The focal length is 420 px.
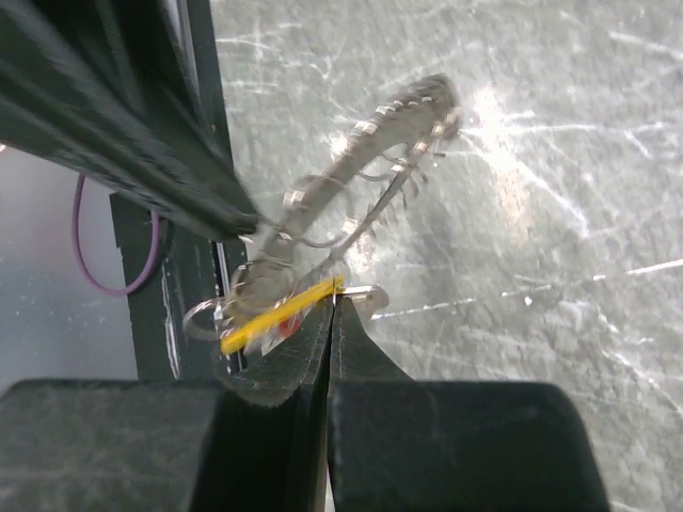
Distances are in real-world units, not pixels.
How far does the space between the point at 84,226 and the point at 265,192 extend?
24.3 centimetres

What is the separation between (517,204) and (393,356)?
0.564ft

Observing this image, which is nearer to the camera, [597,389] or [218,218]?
[218,218]

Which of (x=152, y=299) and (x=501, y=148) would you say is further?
(x=152, y=299)

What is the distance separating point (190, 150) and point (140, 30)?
0.142ft

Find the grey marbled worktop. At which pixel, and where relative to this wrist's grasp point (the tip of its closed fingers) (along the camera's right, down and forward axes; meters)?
(555, 213), offset (0.176, -0.052, 0.197)

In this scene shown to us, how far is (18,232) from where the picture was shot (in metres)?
0.536

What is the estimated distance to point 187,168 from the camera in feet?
0.328

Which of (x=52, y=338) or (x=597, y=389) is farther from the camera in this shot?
(x=52, y=338)

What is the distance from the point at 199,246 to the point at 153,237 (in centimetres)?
5.2

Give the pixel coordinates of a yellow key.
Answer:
[280,314]

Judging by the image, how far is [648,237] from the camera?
325mm

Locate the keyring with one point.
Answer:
(368,176)

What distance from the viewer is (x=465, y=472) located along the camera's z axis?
3.0cm

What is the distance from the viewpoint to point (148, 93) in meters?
0.105

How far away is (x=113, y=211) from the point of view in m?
0.486

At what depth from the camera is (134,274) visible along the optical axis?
0.470m

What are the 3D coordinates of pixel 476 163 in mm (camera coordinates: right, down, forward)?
(112, -79, 369)

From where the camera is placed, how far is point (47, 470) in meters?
0.030

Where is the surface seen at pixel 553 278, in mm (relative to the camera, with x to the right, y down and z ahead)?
(168, 21, 344)
